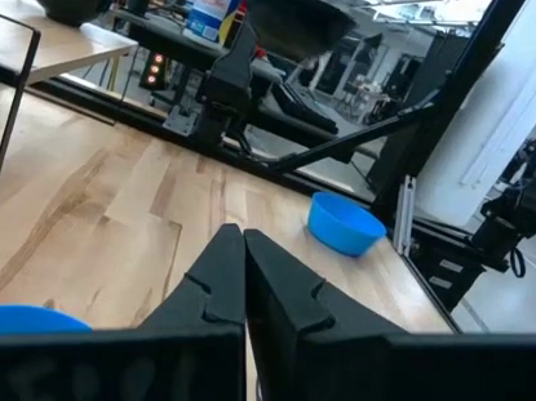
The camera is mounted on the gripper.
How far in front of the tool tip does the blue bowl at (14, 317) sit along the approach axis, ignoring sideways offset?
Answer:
Approx. 10.6 cm.
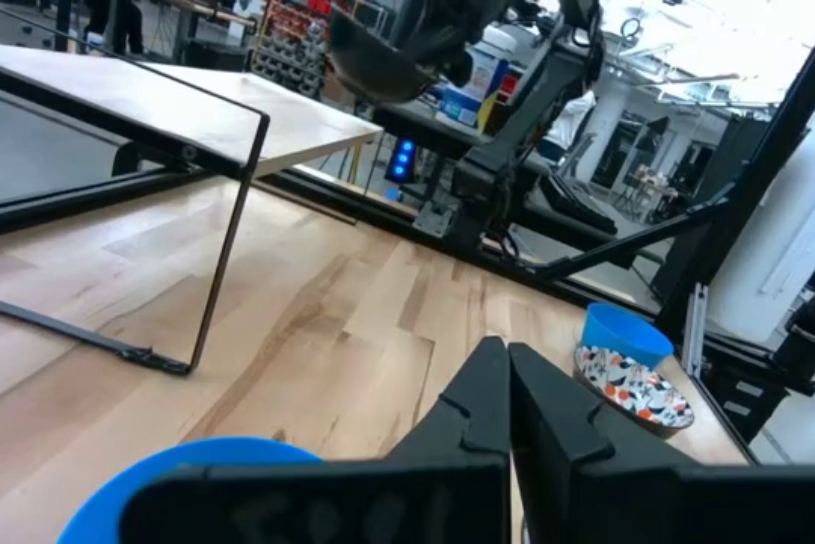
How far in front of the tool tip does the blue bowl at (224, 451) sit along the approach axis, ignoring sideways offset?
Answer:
Approx. 10.2 cm.
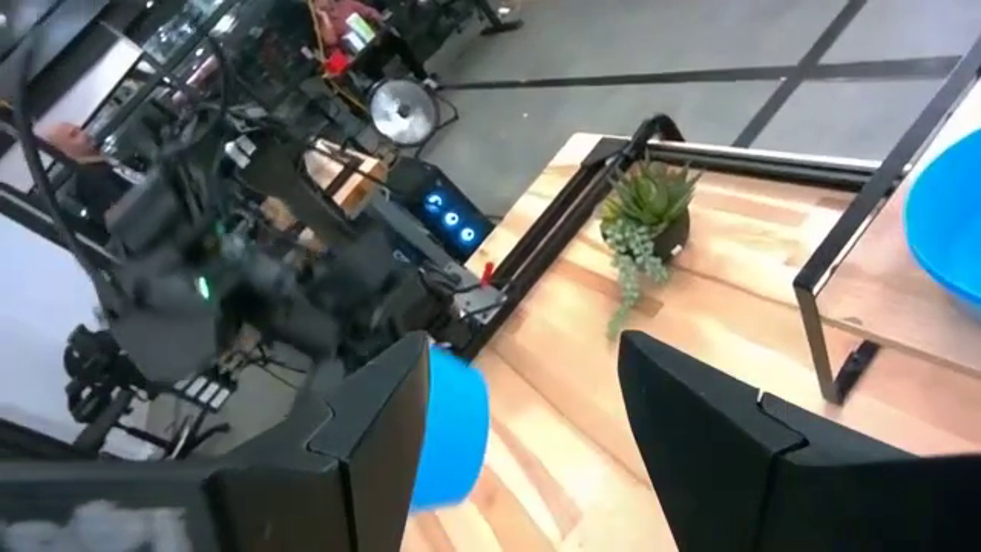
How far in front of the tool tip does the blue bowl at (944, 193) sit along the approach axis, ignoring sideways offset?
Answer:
Approx. 14.2 cm.
